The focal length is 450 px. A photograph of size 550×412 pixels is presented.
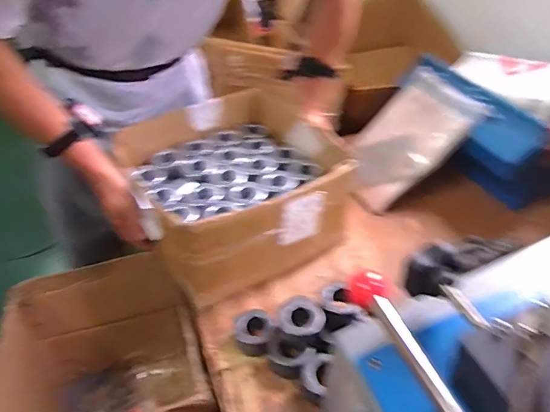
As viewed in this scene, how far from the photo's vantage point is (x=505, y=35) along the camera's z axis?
48.80 inches

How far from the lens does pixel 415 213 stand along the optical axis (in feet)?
2.988

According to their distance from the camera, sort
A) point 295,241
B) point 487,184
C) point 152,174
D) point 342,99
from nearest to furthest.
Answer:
point 295,241
point 152,174
point 487,184
point 342,99

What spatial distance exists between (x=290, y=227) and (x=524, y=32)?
94.9 cm

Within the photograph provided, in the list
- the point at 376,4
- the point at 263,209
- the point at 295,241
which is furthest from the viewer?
the point at 376,4

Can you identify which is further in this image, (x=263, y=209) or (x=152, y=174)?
(x=152, y=174)

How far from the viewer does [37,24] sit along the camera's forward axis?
0.701m

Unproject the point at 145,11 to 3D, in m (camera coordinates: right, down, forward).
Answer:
(-0.204, -0.308, 0.713)

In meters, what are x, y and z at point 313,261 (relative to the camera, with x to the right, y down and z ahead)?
(0.067, 0.098, 0.798)

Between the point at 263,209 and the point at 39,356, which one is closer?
the point at 263,209

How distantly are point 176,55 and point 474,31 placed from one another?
0.893 meters

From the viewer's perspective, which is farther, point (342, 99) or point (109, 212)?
point (342, 99)

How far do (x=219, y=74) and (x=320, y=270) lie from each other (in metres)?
0.494

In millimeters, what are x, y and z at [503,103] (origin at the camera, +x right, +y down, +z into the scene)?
(422, -190, 836)

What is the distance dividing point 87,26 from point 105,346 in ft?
2.042

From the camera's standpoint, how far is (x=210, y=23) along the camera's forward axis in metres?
0.813

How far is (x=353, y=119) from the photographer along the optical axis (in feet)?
3.568

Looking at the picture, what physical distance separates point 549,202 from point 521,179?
2.52 inches

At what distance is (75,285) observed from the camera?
0.806 meters

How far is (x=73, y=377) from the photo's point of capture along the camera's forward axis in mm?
919

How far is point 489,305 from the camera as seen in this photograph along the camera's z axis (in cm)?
48.0

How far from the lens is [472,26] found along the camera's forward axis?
1273 millimetres

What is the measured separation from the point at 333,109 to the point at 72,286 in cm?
64.4
